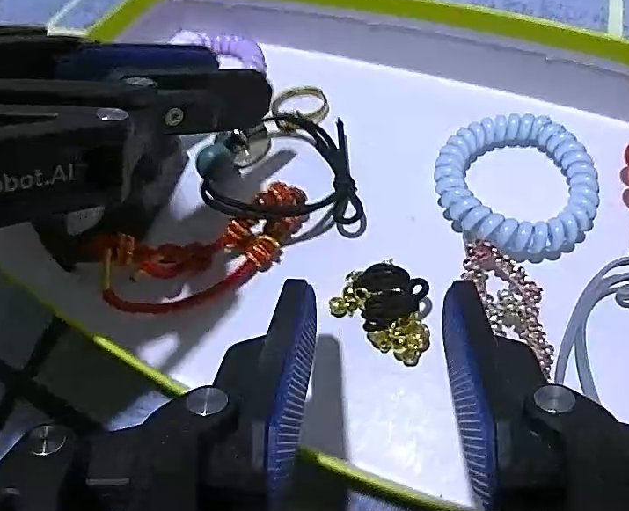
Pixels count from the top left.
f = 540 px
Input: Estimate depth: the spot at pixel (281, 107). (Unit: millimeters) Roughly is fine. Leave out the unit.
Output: 203
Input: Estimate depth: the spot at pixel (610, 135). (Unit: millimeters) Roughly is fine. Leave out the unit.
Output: 167
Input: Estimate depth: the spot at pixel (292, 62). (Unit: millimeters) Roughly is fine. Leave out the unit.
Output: 216
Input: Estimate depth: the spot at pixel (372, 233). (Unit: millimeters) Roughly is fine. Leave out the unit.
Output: 166
